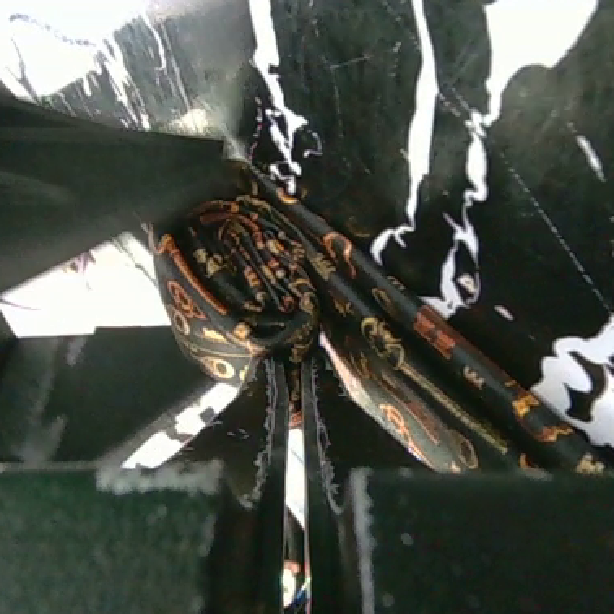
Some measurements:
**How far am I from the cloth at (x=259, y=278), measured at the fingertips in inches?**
Distance is 0.8 inches.

